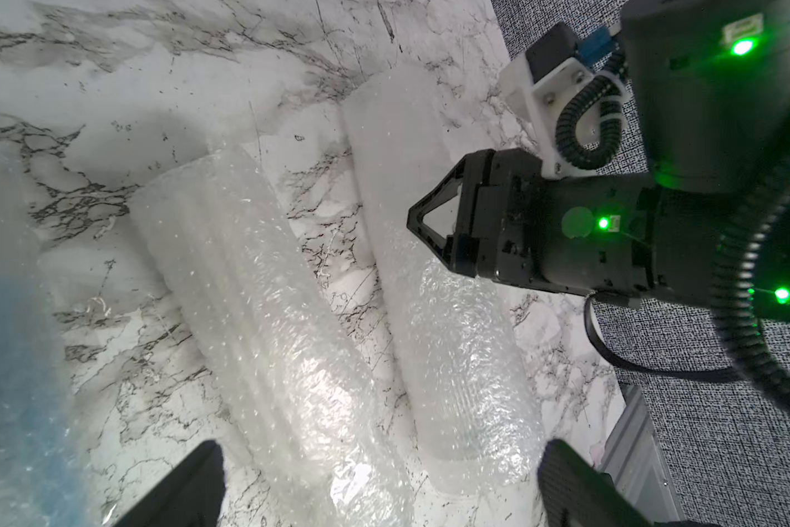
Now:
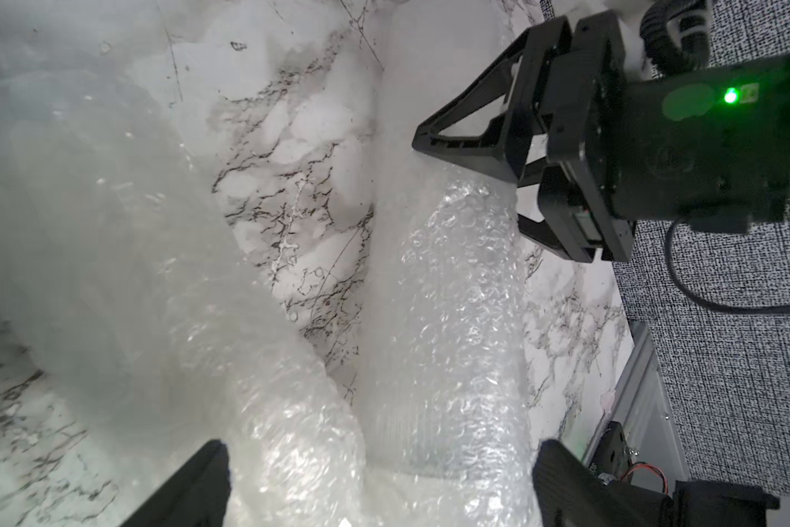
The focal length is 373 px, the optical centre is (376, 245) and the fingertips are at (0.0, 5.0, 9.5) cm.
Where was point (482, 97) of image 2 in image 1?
[445, 196]
